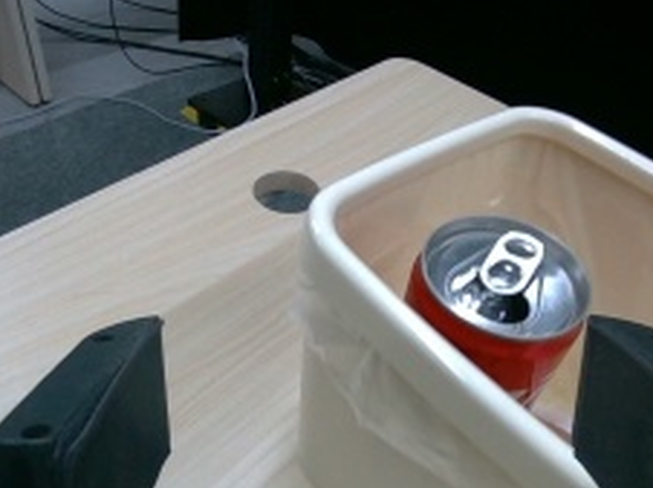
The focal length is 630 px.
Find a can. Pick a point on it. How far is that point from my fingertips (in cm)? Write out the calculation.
Where the fingertips would meet: at (379, 356), depth ~ 11.4 cm
Can: at (498, 281), depth ~ 19.6 cm
Ahead = object depth - fingertip depth = 19.6 - 11.4 = 8.2 cm
Right of the fingertips ~ 4.4 cm
Down from the fingertips ~ -1.8 cm
Total distance = sqrt(ahead**2 + right**2 + down**2) = sqrt(8.2**2 + 4.4**2 + (-1.8)**2) = 9.5 cm
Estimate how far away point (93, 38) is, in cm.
184.4
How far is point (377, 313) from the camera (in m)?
0.187
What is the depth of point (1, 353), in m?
0.337
